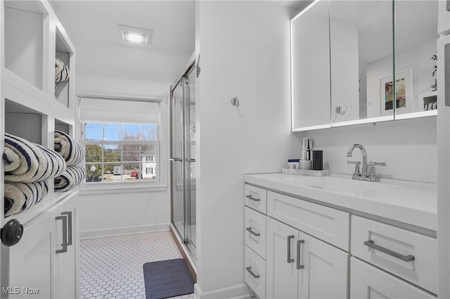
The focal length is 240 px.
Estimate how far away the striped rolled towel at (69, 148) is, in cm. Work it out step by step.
Edge pixels: (54, 130), (80, 163)
Real size ≈ 21.4 cm
Apparent size = √((80 − 54)² + (163 − 130)²) = 42 px
Distance = focal length × real size / apparent size = 240 × 21.4 / 42 = 122.3 cm
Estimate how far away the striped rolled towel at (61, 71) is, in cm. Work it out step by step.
Edge pixels: (57, 57), (57, 83)
Real size ≈ 14.2 cm
Apparent size = 83 − 57 = 26 px
Distance = focal length × real size / apparent size = 240 × 14.2 / 26 = 131.1 cm
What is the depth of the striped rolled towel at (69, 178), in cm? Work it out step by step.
Edge pixels: (55, 191), (83, 167)
Real size ≈ 18.4 cm
Apparent size = √((83 − 55)² + (191 − 167)²) = 37 px
Distance = focal length × real size / apparent size = 240 × 18.4 / 37 = 119.4 cm
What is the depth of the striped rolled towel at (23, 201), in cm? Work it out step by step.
Edge pixels: (4, 192), (48, 192)
Real size ≈ 13.0 cm
Apparent size = 48 − 4 = 44 px
Distance = focal length × real size / apparent size = 240 × 13.0 / 44 = 70.9 cm
